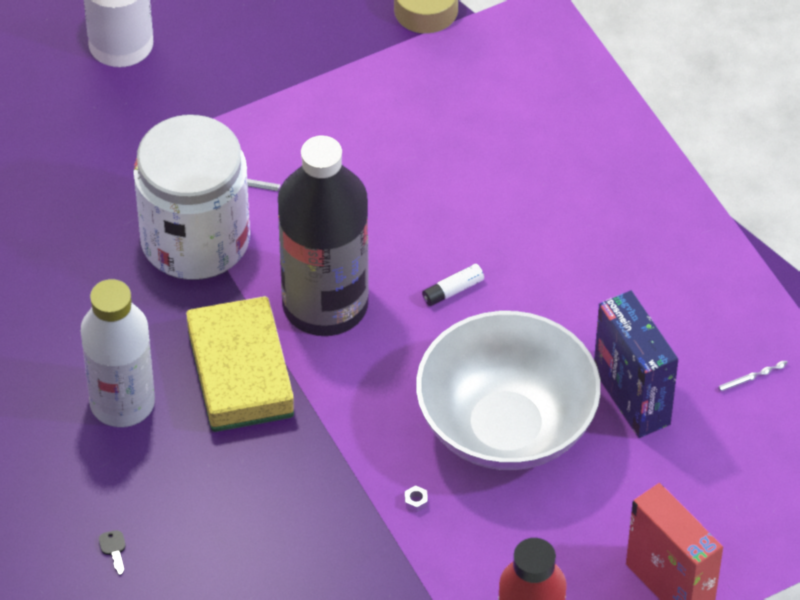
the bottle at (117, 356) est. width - 0.05 meters
